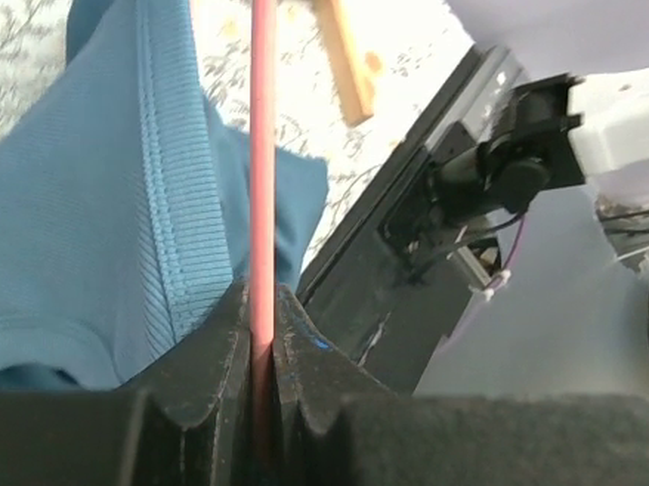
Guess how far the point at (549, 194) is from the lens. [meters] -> 0.72 meters.
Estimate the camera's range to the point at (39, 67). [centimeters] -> 34 centimeters.
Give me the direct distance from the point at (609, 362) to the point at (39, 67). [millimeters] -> 658 millimeters.
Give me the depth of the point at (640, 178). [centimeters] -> 76 centimeters.
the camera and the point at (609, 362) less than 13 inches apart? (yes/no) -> No.
